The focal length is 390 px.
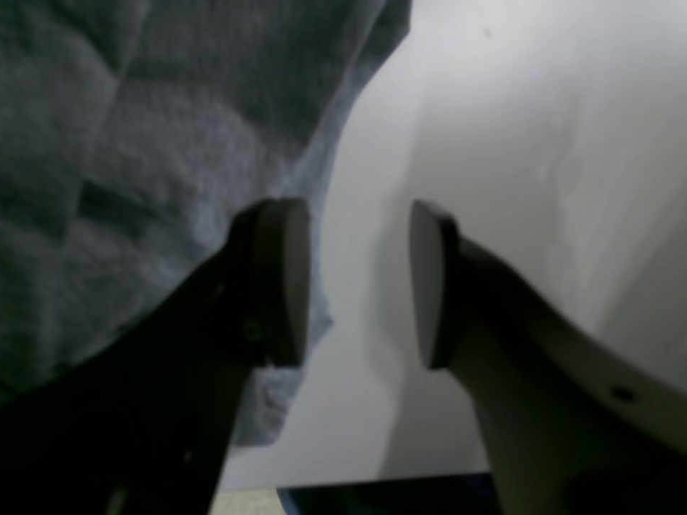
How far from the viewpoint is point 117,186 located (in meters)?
0.140

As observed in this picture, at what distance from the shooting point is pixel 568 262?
0.979 ft

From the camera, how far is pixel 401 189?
214mm

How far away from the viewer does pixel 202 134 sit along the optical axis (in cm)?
15.5

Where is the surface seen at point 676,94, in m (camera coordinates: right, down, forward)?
(0.307, -0.150, 0.346)

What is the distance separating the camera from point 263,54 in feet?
0.521

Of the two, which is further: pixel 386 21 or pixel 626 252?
pixel 626 252

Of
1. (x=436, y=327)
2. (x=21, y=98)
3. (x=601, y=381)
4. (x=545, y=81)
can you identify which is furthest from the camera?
(x=545, y=81)

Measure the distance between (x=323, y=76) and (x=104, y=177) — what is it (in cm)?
9.2

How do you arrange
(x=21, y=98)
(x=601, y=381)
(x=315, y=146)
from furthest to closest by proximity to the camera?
1. (x=315, y=146)
2. (x=21, y=98)
3. (x=601, y=381)

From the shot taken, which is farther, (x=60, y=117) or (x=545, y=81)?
(x=545, y=81)

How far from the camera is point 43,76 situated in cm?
12.8

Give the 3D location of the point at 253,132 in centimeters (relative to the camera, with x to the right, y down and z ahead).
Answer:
(-3.7, -5.2, 16.6)

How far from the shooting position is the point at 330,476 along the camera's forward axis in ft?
0.719

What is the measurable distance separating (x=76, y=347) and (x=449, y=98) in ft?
0.700

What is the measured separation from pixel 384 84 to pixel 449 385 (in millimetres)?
187

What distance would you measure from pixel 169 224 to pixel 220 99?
5.4 cm

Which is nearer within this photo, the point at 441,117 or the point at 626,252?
the point at 441,117

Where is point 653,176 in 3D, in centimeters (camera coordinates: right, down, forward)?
(28.2, -7.4, 34.3)

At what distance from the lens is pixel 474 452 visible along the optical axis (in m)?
0.276

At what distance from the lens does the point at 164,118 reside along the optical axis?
5.85 inches
